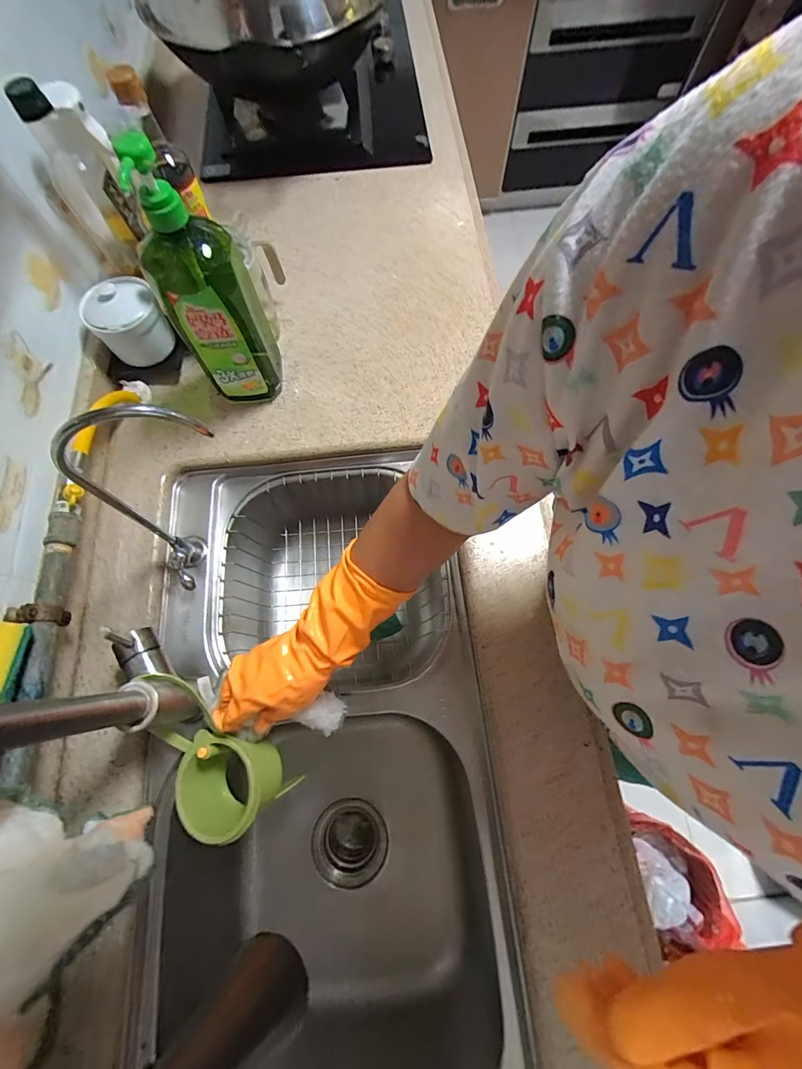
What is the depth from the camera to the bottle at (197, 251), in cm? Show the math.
Opposite edges: (124, 131), (268, 400)
Physical size across the view ≈ 33.8 cm
Apparent size = √((268 - 124)² + (400 - 131)²) = 305 px
Focal length ≈ 400 px
Distance = focal length · physical size / apparent size = 400 · 33.8 / 305 = 44.3 cm
